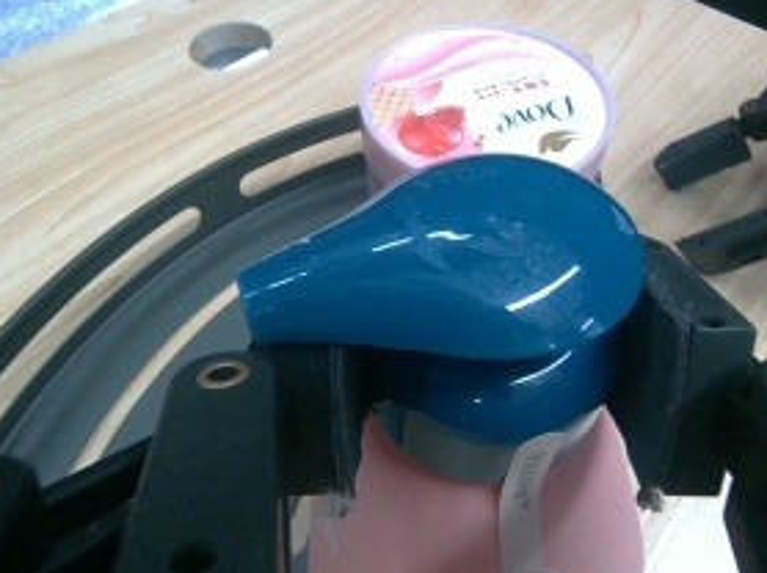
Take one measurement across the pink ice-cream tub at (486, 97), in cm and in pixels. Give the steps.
True size ≈ 9.6 cm
Edge pixels: (360, 112), (610, 96)
Apparent size = √((610 - 360)² + (112 - 96)²) = 251 px
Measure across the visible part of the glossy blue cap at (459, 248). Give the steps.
True size ≈ 3.8 cm
Edge pixels: (395, 397), (501, 155)
Apparent size = √((501 - 395)² + (397 - 155)²) = 264 px
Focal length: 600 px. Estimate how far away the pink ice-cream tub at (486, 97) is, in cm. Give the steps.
Distance from the camera = focal length · true size / apparent size = 600 · 9.6 / 251 = 22.9 cm
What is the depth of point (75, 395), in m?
0.23
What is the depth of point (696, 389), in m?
0.08
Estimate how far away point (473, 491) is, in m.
0.09
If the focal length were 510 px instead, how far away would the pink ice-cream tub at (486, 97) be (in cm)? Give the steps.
Distance from the camera = focal length · true size / apparent size = 510 · 9.6 / 251 = 19.5 cm
